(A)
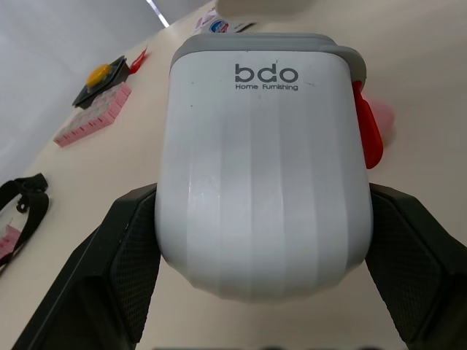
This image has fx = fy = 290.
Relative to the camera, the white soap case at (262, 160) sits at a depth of 7.7 centimeters.
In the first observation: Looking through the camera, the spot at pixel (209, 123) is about 8.3 centimeters away.
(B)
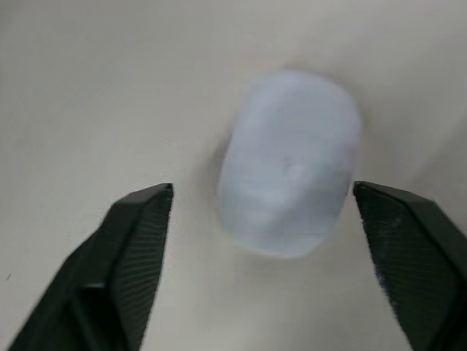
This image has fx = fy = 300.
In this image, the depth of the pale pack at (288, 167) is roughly 8.9 centimeters.
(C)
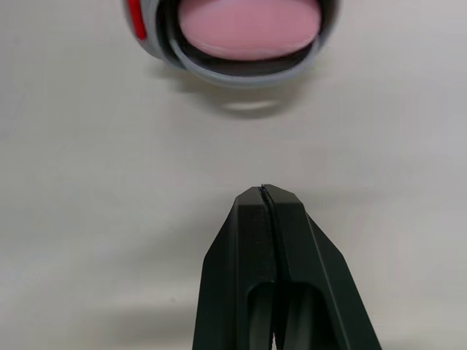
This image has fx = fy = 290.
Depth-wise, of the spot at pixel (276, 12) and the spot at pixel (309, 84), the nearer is the spot at pixel (276, 12).
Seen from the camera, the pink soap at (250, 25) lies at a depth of 8.6 centimeters.
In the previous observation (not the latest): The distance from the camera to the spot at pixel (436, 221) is 6.7 centimeters.
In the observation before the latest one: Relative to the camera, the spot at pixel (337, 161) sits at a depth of 9.1 centimeters.
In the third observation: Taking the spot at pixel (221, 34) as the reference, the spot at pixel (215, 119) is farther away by 2.7 centimeters.
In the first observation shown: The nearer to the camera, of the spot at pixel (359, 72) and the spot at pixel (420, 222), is the spot at pixel (420, 222).
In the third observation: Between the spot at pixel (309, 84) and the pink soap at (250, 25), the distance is 4.3 centimeters.
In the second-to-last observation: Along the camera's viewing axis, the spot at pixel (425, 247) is 6.4 centimeters out.
